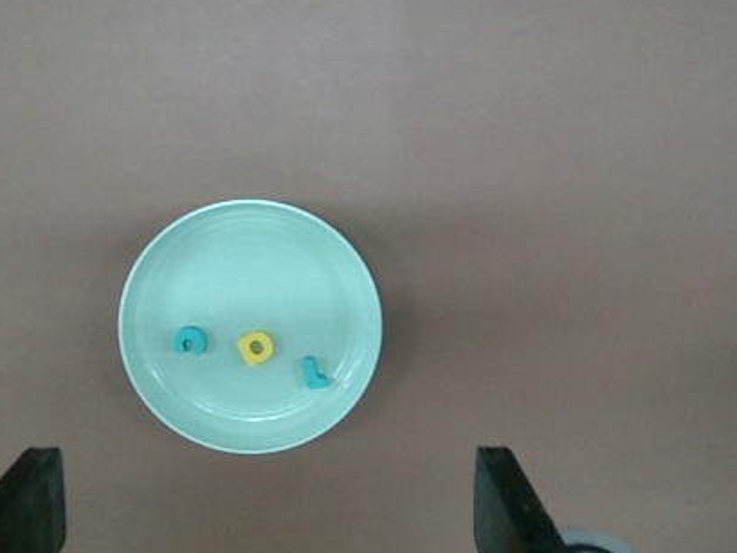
How far left or right should I steer the arm to line up with the green plate near [247, 263]?
(A) left by 4.2 cm
(B) right by 4.2 cm
Answer: (A) left by 4.2 cm
From the camera, how far is the green plate near [247, 263]?
(A) 168.2 cm
(B) 30.5 cm
(C) 95.2 cm
(D) 53.8 cm
Answer: (D) 53.8 cm
